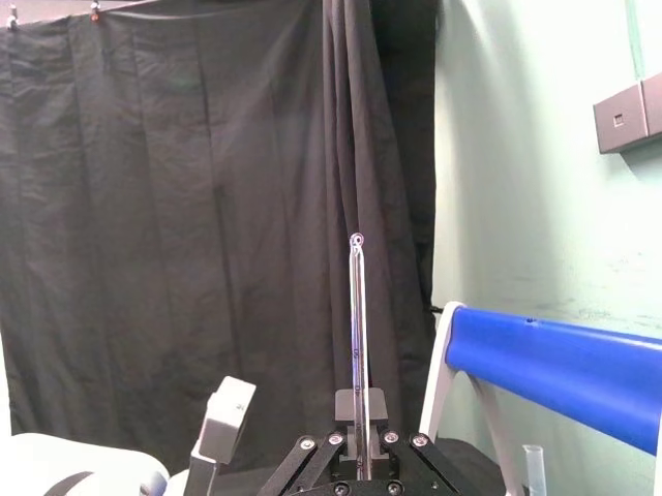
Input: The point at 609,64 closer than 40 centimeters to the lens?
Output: no
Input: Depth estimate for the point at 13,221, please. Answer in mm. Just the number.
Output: 1187
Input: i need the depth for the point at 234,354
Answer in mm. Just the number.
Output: 1163
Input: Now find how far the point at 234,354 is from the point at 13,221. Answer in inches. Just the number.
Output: 30.0
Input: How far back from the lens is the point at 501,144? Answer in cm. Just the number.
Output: 99.4
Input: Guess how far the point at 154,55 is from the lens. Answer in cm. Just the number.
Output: 119.4
